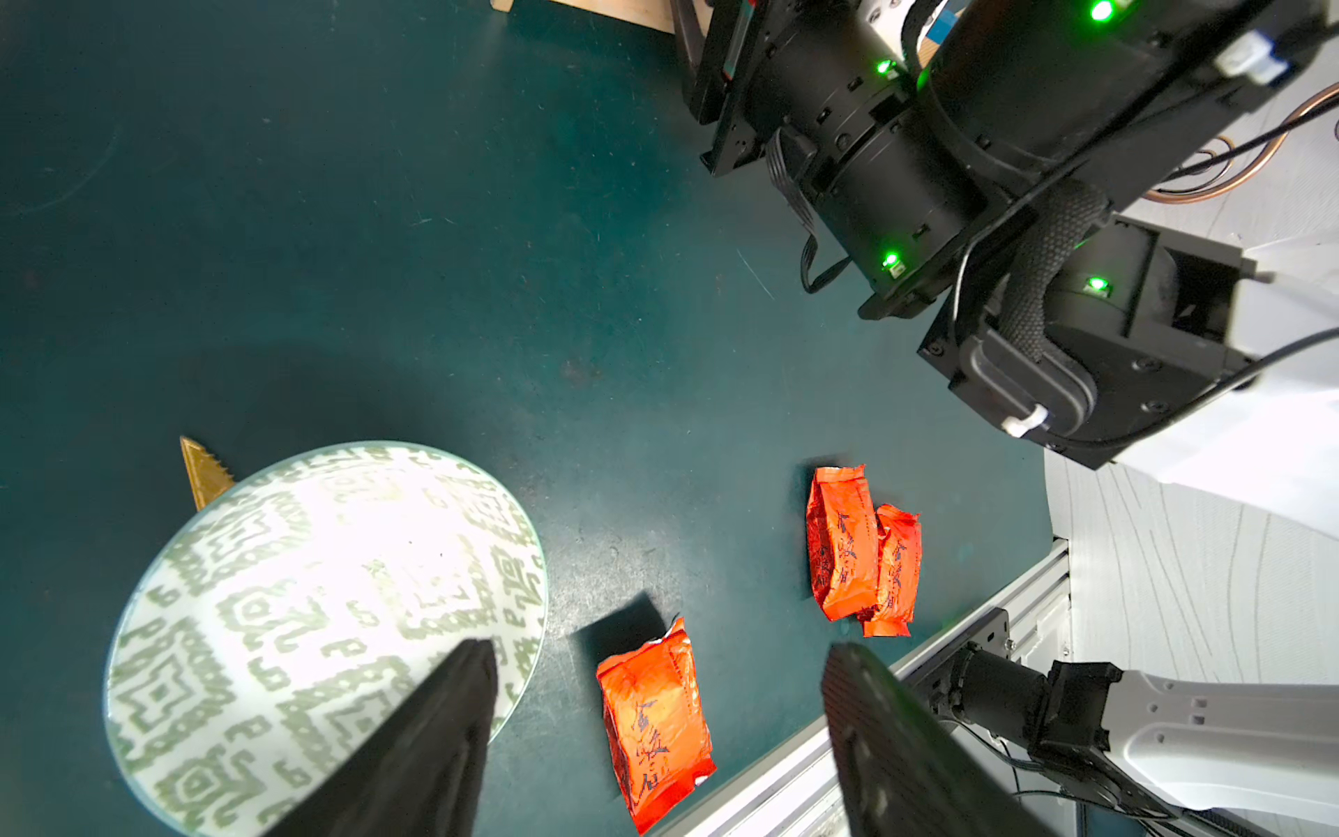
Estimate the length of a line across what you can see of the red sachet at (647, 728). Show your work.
Actual size ≈ 5.3 cm
Endpoints: (608, 737), (703, 717)
Size in the image = √((703 - 608)² + (737 - 717)²) = 97 px
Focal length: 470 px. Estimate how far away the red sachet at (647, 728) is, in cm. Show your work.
Depth = focal length · actual size / size in the image = 470 · 5.3 / 97 = 25.7 cm
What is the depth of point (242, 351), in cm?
17.5
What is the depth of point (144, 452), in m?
0.16
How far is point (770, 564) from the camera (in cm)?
32.4
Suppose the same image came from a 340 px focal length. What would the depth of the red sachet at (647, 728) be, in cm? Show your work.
Depth = focal length · actual size / size in the image = 340 · 5.3 / 97 = 18.6 cm
